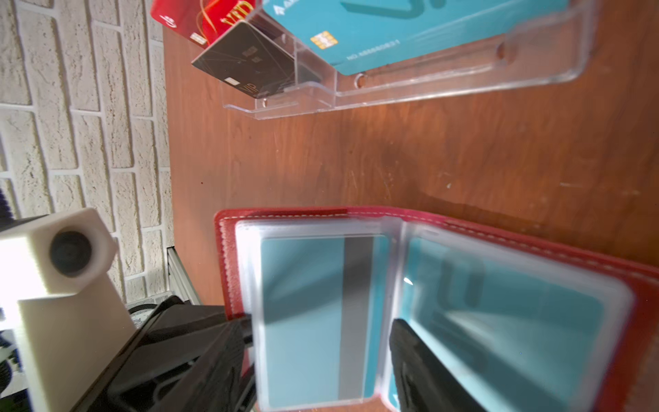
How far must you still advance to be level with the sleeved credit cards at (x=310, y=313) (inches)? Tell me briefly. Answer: 0.3 in in the pointing direction.
